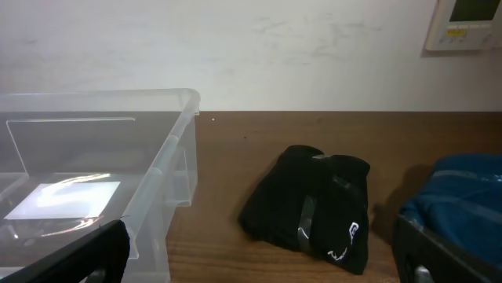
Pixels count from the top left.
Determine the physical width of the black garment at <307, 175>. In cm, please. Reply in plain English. My estimate is 13 centimeters.
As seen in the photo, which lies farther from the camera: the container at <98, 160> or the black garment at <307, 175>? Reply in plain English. My answer is the container.
